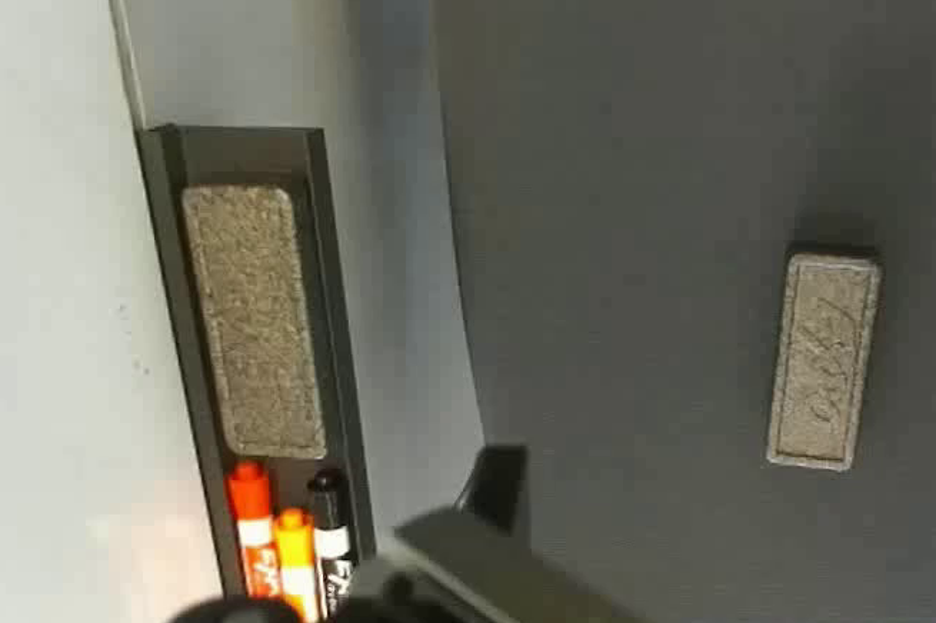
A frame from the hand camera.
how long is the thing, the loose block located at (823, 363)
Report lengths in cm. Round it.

13cm

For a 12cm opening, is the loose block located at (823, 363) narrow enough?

Yes

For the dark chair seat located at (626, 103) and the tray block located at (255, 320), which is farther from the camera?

The dark chair seat

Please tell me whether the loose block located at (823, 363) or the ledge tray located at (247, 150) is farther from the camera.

The loose block

